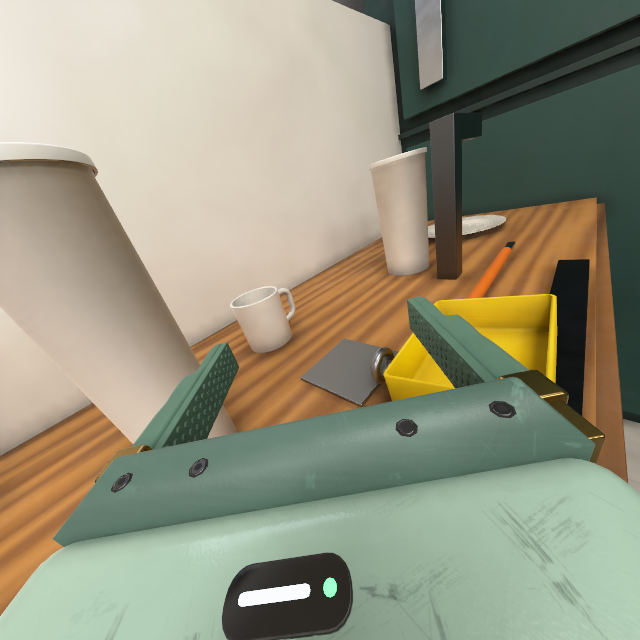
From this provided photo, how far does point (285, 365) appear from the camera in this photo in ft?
1.342

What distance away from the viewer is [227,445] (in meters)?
0.064

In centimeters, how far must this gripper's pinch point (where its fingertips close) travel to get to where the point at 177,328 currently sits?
16.4

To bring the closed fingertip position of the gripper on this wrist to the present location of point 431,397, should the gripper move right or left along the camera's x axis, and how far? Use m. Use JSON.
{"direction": "right", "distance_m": 0.029}

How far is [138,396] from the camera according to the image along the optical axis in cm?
20.7

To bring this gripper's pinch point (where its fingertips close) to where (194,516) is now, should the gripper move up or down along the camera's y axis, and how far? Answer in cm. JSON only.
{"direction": "down", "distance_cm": 3.1}

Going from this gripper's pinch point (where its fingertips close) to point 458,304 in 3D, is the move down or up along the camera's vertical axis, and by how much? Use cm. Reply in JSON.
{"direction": "up", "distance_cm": 3.1}

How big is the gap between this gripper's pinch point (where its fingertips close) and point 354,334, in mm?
293

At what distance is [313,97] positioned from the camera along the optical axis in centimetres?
72.8

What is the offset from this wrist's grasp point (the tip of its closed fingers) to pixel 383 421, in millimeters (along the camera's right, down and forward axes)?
(16, 15, -94)

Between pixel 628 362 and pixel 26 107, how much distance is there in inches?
69.05

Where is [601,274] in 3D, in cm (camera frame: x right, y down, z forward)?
(50.1, -8.1, 43.7)

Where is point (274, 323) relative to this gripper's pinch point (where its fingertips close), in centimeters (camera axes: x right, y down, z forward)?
(-8.0, -0.3, 28.8)

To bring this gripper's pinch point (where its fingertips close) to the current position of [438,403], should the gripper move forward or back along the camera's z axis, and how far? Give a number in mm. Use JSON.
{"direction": "back", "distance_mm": 94}

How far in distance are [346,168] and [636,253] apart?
97.3cm

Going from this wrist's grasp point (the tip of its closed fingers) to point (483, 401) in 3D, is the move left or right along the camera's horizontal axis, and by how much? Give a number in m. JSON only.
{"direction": "right", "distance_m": 0.039}

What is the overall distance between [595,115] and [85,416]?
57.05 inches

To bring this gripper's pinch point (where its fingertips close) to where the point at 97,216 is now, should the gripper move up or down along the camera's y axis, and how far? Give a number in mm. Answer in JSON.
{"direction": "up", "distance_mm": 84}

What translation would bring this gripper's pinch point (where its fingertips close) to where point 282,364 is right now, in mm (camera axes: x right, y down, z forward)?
(-62, 66, 262)

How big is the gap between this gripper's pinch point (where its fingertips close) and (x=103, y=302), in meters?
0.161
